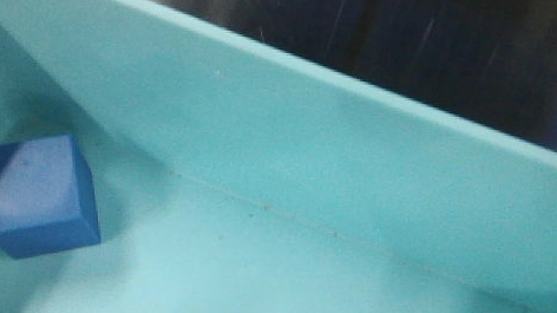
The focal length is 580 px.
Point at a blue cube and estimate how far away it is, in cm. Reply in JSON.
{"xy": [37, 201], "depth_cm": 22.1}
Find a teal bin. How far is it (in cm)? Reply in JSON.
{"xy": [305, 222], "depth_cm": 26.6}
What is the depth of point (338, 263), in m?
0.261
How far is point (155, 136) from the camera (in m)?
0.243
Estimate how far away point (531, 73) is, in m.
0.311
